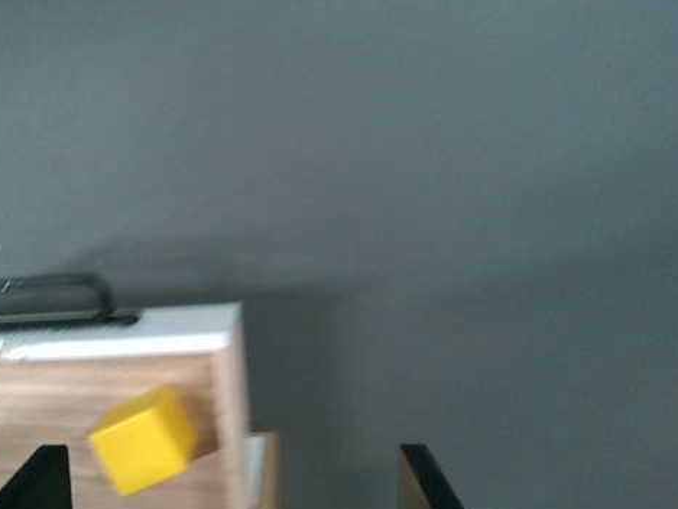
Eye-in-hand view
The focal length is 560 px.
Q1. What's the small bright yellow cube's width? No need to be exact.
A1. 3 inches

